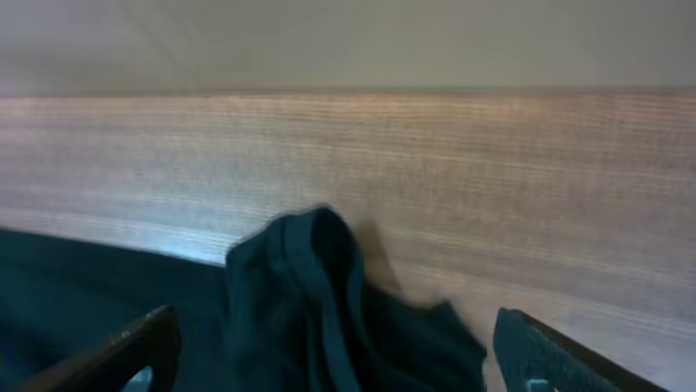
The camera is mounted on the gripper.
Compared with the fingertips, the black cloth located at (290, 328) sits off to the side by 0.025 m left.
The range from the camera to the black cloth located at (290, 328) is 0.162 m.
In the eye-in-hand camera, the up/down gap between the gripper's aim and the black cloth located at (290, 328) is 0.052 m down.
